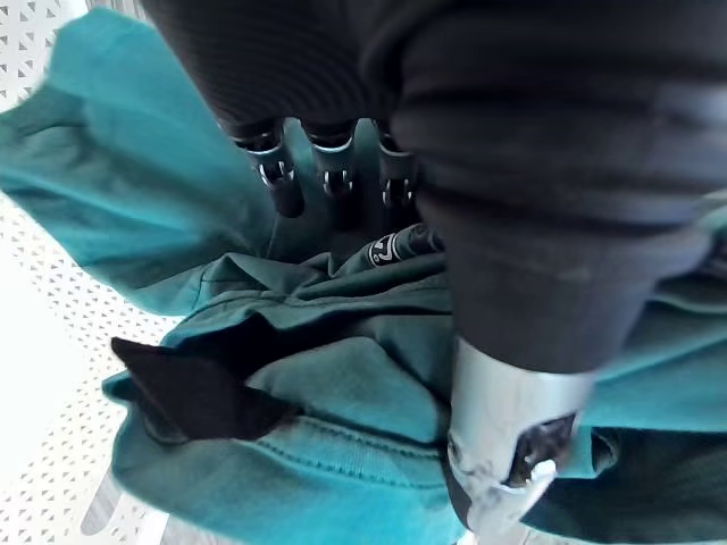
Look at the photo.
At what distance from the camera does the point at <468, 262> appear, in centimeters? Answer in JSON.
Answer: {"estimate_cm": 6.7}
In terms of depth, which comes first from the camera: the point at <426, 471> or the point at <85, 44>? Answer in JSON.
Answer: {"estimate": "point at <426, 471>"}
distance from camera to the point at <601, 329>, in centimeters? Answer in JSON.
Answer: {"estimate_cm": 6.4}
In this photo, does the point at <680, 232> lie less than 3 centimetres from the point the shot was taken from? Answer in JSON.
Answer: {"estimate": false}
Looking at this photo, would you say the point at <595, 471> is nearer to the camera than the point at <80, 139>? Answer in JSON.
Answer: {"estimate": true}
